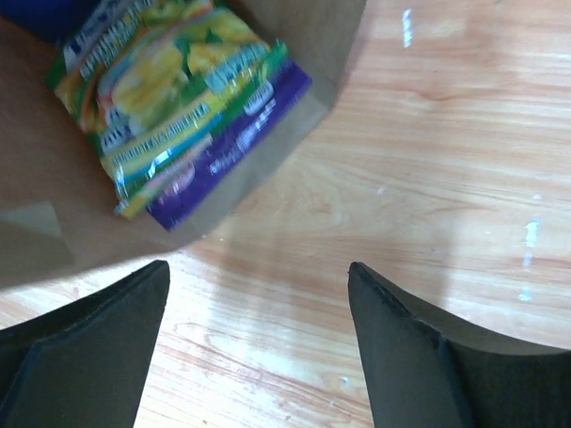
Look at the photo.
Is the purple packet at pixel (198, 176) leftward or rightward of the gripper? left
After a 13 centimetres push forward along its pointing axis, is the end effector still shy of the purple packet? No.
